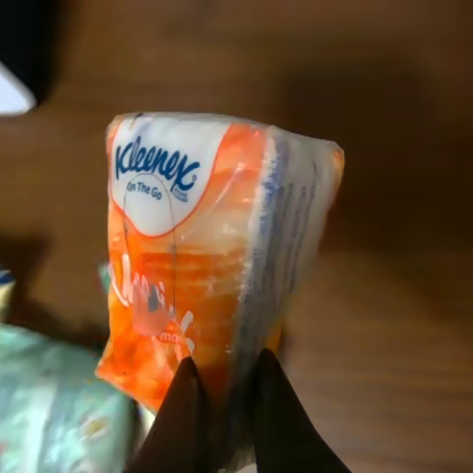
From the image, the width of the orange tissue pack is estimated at 4 cm.
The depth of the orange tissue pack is 8 cm.
